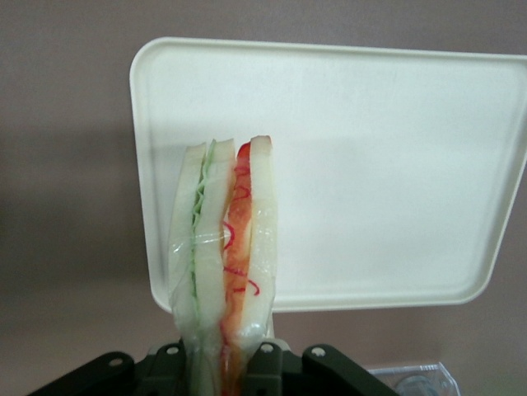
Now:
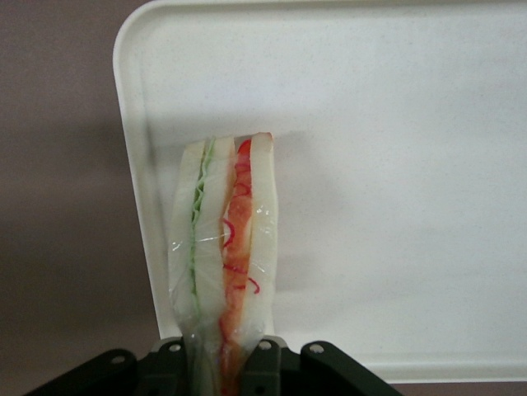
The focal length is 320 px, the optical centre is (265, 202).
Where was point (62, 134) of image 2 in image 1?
[86, 123]
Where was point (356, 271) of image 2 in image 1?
[293, 229]
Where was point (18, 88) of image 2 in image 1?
[56, 88]
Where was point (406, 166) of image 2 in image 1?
[325, 155]
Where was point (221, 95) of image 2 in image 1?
[202, 101]
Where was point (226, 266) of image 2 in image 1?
moved
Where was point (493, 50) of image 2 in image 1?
[377, 84]
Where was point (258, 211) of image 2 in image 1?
moved
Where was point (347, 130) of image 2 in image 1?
[287, 130]
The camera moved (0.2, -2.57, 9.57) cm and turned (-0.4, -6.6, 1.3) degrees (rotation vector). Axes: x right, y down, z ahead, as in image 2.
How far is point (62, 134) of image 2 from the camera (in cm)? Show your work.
Same point in image 1: (86, 123)
Lens distortion: small
Without the rotation = (86, 123) rotated by (0.4, 6.6, -1.3) degrees = (130, 128)
Parallax in x = 130 - 62 = 68 px
Pixels from centre = 130 - 265 = -135 px
Depth = (focal length * move right - pixels from centre * move ahead) / parallax = (320 * 0.2 - (-135) * 9.57) / 68 = (64 - (-1291.95)) / 68 = 1355.95 / 68 = 19.9 cm
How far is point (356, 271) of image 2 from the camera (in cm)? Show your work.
Same point in image 1: (293, 229)
Lens distortion: small
Without the rotation = (293, 229) rotated by (0.4, 6.6, -1.3) degrees = (331, 226)
Parallax in y = 226 - 271 = -45 px
Pixels from centre = 226 - 202 = 24 px
Depth = (focal length * move down - pixels from centre * move ahead) / parallax = (320 * (-2.57) - 24 * 9.57) / (-45) = (-822.4 - 229.68) / (-45) = -1052.08 / (-45) = 23.4 cm
